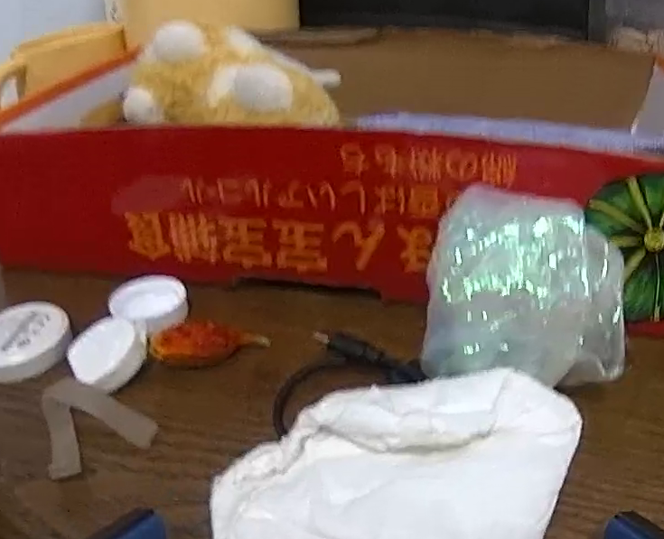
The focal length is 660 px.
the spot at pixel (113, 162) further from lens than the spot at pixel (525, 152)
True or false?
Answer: True.
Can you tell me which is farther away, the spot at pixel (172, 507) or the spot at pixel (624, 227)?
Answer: The spot at pixel (624, 227).
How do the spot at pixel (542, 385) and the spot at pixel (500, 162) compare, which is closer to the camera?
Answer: The spot at pixel (542, 385).
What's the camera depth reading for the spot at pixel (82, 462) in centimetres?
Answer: About 18.8 cm.
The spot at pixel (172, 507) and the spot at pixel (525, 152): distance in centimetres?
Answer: About 15.2 cm.
